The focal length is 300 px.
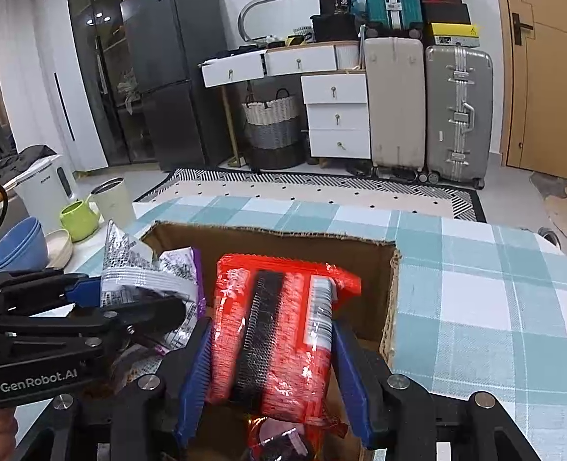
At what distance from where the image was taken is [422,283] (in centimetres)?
33.1

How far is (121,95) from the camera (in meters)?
2.56

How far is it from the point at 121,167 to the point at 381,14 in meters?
3.22

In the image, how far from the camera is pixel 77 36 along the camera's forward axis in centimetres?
223.3

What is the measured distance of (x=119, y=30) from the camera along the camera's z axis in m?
2.12

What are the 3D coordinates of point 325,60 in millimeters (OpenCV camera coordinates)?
(265, -1056, 1645)

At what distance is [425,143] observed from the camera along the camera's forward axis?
1.65 meters

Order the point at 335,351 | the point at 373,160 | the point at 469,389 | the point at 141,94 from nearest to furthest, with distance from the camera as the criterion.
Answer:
the point at 335,351 → the point at 469,389 → the point at 373,160 → the point at 141,94

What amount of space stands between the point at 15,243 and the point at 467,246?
1039 millimetres

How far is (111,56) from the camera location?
7.601ft

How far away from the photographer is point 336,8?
4.720ft

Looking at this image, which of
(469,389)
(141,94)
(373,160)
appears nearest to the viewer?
(469,389)

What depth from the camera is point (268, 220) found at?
49.7cm

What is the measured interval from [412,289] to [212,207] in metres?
0.39

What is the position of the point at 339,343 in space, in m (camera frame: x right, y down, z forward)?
(0.019, 0.038, 0.096)

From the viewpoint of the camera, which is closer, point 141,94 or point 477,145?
point 477,145

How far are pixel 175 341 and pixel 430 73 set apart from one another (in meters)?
1.81

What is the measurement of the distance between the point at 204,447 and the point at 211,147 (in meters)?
2.50

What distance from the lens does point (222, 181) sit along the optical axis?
2259 mm

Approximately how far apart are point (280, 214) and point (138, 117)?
2794 mm

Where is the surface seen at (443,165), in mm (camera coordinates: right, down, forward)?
(980, -413, 1640)

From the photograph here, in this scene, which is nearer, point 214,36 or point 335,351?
point 335,351

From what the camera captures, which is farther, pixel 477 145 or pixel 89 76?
pixel 89 76
